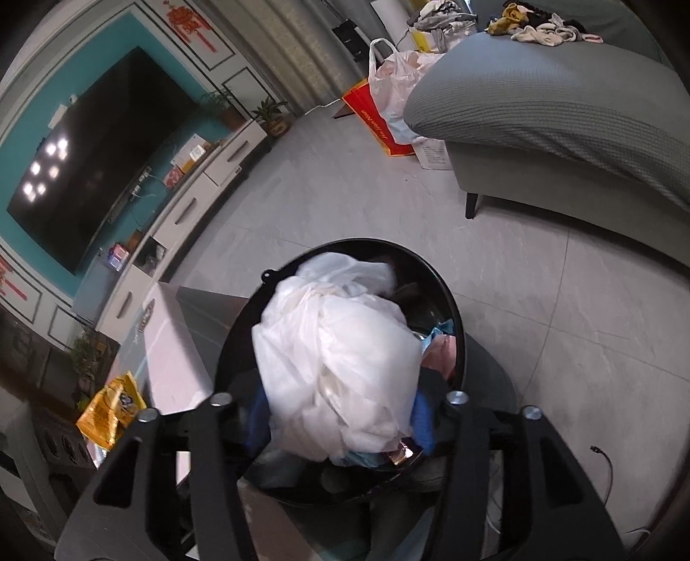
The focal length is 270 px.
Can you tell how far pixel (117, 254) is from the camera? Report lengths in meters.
around 1.403 meters

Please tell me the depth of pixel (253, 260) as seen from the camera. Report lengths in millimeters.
around 1168 millimeters

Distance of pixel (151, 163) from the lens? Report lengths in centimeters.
around 153.5 centimeters

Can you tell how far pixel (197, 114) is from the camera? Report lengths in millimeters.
around 1644 millimeters

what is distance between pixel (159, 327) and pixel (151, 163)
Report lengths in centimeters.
around 191.5 centimeters

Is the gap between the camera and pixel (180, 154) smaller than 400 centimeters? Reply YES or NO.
YES

